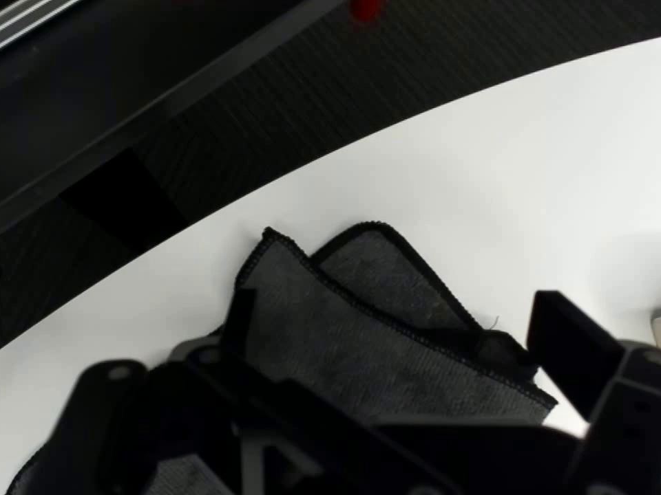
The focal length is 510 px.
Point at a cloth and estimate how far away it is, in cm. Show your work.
Position in the image: (328, 329)
Endpoints: (245, 262), (552, 406)
Apparent size = √((552 − 245)² + (406 − 262)²) = 339 px
Physical size ≈ 15.2 cm
Distance from the camera = focal length × physical size ÷ apparent size = 510 × 15.2 ÷ 339 = 22.9 cm
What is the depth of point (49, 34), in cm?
19.6
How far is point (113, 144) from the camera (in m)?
0.193
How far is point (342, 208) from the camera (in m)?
0.278
